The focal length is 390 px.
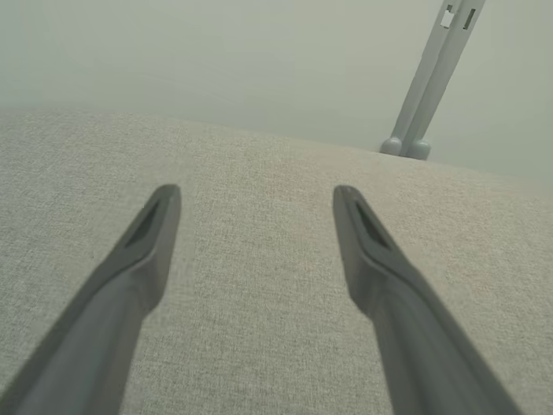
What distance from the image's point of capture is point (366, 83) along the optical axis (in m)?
0.695

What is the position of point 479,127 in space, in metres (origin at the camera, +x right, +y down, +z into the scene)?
(0.396, -0.158, 0.762)

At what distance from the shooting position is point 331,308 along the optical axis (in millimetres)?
244

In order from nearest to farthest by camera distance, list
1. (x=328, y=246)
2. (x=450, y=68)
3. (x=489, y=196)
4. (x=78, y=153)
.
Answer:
(x=328, y=246) → (x=78, y=153) → (x=489, y=196) → (x=450, y=68)

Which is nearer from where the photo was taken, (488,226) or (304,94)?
(488,226)

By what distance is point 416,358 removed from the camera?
0.071 m

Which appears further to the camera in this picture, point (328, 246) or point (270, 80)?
point (270, 80)

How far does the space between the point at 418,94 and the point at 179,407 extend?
2.244 ft

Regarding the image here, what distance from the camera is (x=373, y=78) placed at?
0.690 meters

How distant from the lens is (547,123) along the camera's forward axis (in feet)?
2.490

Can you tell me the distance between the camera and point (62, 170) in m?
0.295

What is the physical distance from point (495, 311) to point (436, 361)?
0.776 feet

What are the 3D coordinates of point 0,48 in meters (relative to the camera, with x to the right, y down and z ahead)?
(-0.499, -0.287, 0.621)

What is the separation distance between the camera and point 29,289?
8.29 inches

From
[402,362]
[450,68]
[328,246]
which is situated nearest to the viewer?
[402,362]

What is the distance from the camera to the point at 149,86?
0.680 metres

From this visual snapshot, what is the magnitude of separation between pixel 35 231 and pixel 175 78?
0.500 meters

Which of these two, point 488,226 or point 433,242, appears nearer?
point 433,242

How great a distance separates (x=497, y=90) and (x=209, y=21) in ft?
1.776

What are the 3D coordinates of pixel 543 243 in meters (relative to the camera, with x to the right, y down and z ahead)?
(0.229, 0.031, 0.345)

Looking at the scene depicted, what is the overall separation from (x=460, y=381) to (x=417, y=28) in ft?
2.291

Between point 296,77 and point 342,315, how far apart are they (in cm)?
53.4

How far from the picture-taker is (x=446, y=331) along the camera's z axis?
7.3 centimetres
